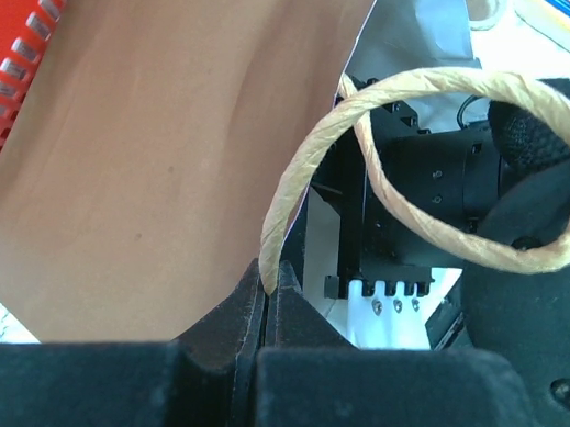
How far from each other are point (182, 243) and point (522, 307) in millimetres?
133

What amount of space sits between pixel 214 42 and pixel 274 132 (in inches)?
2.48

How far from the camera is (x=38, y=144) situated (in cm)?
26.5

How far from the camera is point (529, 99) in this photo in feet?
0.29

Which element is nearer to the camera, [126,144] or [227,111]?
[227,111]

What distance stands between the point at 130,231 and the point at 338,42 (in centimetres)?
12.4

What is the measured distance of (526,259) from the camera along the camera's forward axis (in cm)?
7.8

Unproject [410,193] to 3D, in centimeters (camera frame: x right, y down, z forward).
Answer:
(4.8, -0.8, 16.4)

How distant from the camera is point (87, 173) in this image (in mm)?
229

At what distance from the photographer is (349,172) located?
17.3 centimetres

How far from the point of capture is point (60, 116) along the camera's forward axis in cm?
26.0

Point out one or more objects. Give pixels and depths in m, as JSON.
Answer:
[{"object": "twine handle", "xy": [485, 167], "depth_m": 0.147}]

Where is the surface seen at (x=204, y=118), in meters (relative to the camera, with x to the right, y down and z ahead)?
(-0.035, -0.042, 0.190)

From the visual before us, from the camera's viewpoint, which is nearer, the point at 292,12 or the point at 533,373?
the point at 533,373

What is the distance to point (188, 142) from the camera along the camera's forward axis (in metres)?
0.19

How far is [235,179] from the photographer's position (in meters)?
0.17

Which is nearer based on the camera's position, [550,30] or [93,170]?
[93,170]

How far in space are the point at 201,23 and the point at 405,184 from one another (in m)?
0.12
